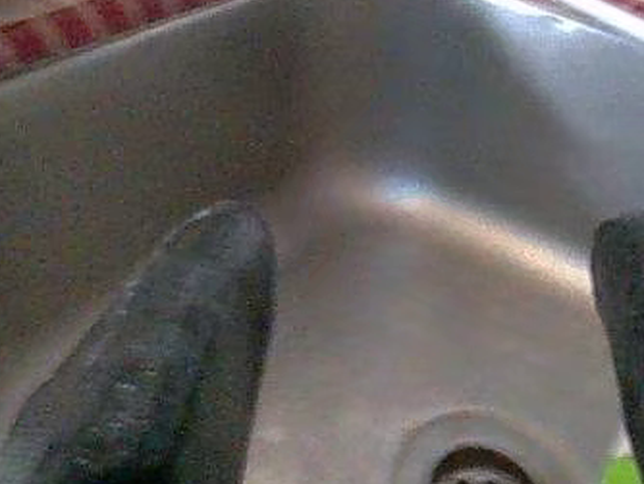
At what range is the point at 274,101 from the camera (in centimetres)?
40.3

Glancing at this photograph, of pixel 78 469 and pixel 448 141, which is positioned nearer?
pixel 78 469

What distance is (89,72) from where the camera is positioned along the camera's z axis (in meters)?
0.311

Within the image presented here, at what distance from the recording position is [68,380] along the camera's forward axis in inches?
2.54

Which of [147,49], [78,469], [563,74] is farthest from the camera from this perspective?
[563,74]

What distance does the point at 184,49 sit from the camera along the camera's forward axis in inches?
13.56

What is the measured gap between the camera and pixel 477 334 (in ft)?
1.295

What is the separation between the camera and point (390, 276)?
1.387 ft

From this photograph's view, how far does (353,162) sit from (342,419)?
152 millimetres

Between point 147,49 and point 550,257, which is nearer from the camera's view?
point 147,49

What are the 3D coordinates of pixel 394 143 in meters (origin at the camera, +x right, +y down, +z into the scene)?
(0.041, -0.056, 0.435)

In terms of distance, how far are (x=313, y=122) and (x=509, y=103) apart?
108 mm

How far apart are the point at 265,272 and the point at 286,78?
32.3cm

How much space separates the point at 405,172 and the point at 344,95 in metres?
0.058

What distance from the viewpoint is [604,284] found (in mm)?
97

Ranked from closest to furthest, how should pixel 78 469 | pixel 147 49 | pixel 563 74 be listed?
pixel 78 469 → pixel 147 49 → pixel 563 74

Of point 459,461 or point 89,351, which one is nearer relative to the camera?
point 89,351

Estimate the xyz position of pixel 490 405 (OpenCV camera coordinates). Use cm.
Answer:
(7.9, 7.7, 36.3)

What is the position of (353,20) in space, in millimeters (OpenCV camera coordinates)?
(17, -117, 400)

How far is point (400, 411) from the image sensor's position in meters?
0.361

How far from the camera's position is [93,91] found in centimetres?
31.6

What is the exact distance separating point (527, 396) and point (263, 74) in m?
0.205

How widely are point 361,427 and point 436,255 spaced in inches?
4.69
